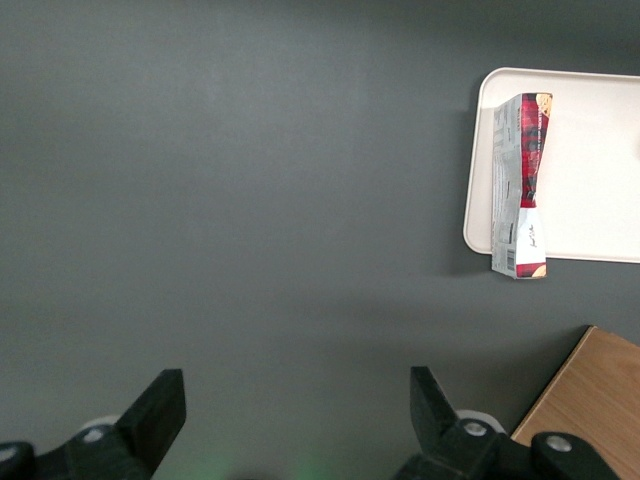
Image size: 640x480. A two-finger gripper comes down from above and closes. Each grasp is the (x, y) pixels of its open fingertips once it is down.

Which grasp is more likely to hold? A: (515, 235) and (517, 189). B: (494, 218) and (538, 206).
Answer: B

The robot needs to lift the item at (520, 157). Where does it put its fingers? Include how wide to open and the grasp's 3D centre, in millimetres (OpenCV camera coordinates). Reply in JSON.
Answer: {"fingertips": [[493, 197], [542, 183]], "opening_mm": 69, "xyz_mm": [264, -74, 523]}

